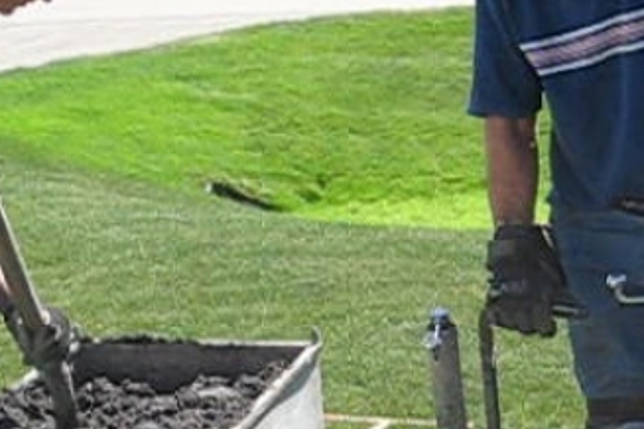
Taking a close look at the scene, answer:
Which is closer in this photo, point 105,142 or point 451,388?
point 451,388

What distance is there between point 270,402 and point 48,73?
13672 millimetres

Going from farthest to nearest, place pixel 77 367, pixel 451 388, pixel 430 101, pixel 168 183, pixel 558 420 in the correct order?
pixel 430 101, pixel 168 183, pixel 558 420, pixel 77 367, pixel 451 388

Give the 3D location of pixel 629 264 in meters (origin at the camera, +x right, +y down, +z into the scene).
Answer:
(0.63, 0.10, 3.91)

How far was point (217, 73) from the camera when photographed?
57.7ft

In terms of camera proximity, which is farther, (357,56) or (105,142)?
(357,56)

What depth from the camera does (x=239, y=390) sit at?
4.78m

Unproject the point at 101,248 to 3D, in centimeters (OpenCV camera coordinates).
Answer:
(-107, 17, 930)

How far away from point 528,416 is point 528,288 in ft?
7.62

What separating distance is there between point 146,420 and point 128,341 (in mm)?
541

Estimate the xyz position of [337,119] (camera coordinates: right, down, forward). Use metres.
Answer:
(0.14, -0.82, 16.36)

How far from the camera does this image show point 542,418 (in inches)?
241

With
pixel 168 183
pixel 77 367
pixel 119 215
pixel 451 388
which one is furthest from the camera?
pixel 168 183

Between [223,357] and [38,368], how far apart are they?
0.99 meters

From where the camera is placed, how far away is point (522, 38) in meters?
3.83

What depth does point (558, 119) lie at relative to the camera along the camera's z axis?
387 centimetres

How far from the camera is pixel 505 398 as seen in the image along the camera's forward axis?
637cm

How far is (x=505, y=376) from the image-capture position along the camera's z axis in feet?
21.7

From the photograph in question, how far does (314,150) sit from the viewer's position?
15524 mm

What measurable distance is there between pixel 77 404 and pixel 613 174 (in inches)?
59.5

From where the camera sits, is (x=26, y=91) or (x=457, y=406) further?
(x=26, y=91)

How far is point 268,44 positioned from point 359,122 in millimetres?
2868

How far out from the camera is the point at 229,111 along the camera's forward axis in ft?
53.6
